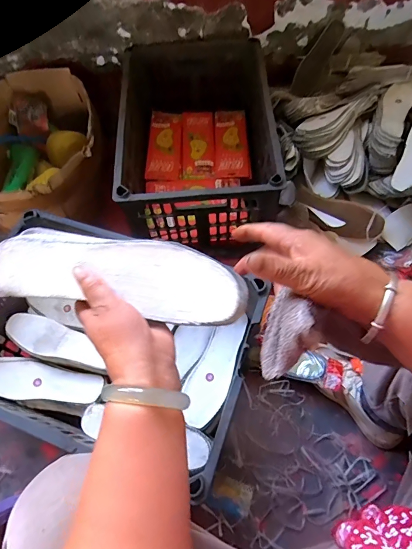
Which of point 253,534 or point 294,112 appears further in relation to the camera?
point 294,112

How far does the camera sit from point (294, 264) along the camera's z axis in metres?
0.297

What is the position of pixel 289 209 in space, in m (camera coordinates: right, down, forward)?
(0.187, -0.147, 0.822)

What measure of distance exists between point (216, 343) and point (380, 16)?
1.063 m

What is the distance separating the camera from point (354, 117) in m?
0.892

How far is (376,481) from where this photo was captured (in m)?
0.708

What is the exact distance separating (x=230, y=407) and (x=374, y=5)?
3.784 feet

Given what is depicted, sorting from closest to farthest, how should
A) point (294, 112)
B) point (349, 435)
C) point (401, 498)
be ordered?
point (401, 498), point (349, 435), point (294, 112)

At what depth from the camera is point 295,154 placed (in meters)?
0.834

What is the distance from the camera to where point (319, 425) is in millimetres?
773

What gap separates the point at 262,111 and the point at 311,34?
395mm

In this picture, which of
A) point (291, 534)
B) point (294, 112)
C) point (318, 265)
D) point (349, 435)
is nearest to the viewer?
point (318, 265)

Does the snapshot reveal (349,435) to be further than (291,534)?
Yes

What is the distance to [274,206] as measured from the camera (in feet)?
2.645

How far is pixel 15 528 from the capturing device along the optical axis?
0.313 meters

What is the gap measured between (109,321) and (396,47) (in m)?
1.332

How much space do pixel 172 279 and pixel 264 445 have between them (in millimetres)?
535

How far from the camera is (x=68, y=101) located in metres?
0.947

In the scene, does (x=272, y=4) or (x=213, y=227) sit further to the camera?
(x=272, y=4)

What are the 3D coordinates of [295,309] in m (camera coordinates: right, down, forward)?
(0.074, 0.029, 0.302)

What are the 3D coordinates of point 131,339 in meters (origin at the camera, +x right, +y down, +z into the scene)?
(-0.063, 0.055, 0.313)

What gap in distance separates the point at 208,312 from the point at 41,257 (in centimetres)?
17.3

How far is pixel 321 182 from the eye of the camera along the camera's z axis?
87.7cm
